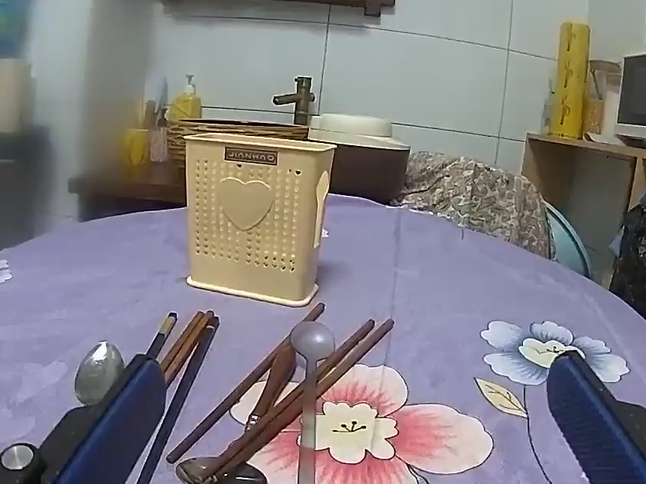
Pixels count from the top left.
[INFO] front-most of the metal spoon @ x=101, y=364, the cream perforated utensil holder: metal spoon
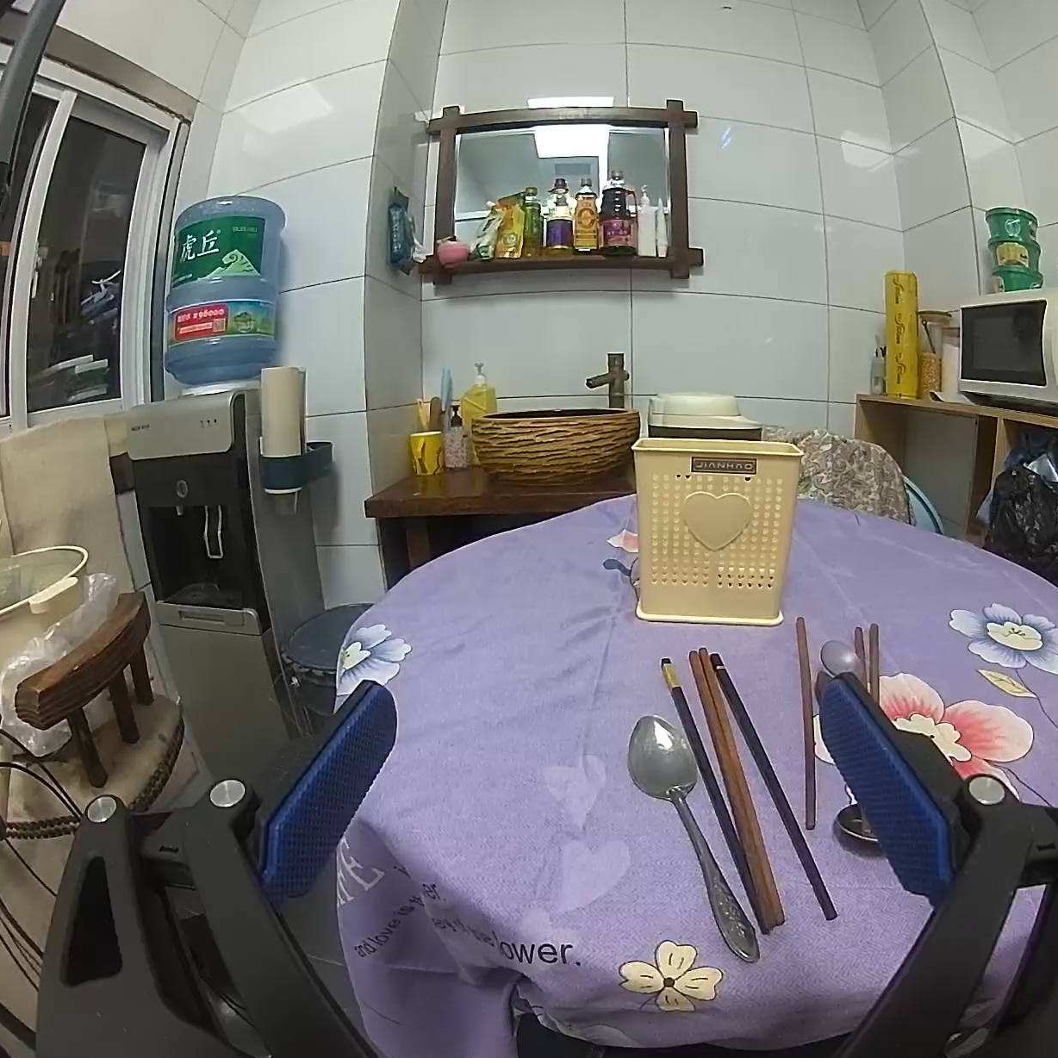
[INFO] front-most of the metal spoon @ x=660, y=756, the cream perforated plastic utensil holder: metal spoon
